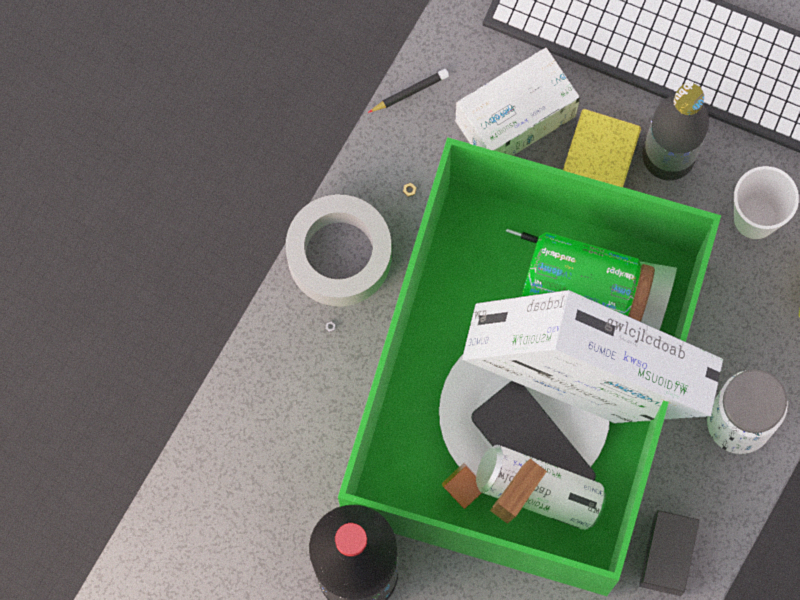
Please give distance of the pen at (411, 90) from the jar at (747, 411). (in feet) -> 1.8 feet
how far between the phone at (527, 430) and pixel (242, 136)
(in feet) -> Roughly 3.2 feet in a straight line.
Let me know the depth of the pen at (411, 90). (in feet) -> That's 9.7 feet.
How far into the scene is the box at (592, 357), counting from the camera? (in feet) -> About 8.7 feet.
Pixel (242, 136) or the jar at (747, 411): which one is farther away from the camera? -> Pixel (242, 136), I'd say.
